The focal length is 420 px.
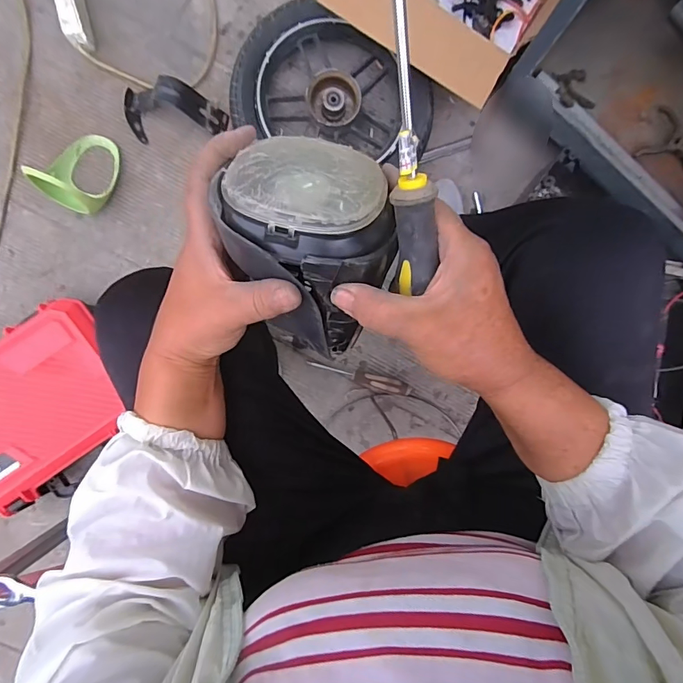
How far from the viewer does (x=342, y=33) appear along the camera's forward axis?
31.96 inches

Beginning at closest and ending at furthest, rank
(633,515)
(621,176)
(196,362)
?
(633,515) → (196,362) → (621,176)

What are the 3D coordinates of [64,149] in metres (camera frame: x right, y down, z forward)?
(-0.519, -0.355, 0.849)

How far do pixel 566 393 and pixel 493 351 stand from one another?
0.054 meters

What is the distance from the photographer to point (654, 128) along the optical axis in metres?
0.786

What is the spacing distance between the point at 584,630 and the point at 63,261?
3.203ft

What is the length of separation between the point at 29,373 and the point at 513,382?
0.814 metres

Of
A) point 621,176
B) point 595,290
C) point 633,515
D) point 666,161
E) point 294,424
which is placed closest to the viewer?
point 633,515

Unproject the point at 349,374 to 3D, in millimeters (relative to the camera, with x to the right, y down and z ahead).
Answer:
(17, 73, 858)

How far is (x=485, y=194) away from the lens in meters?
0.882

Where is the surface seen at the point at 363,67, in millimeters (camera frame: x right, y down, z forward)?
(43, -492, 811)

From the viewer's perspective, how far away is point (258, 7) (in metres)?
0.863

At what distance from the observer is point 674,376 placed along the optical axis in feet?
2.626

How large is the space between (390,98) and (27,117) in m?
0.696

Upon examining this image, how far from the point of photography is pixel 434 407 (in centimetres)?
84.1

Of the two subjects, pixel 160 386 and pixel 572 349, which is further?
pixel 572 349

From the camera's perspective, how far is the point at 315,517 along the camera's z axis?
0.397 metres

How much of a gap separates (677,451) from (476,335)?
139mm

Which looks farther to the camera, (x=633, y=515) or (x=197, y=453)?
(x=197, y=453)

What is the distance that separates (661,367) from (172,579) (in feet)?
3.090

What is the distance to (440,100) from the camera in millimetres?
881

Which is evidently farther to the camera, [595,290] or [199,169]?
[595,290]

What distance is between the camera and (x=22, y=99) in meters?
0.864
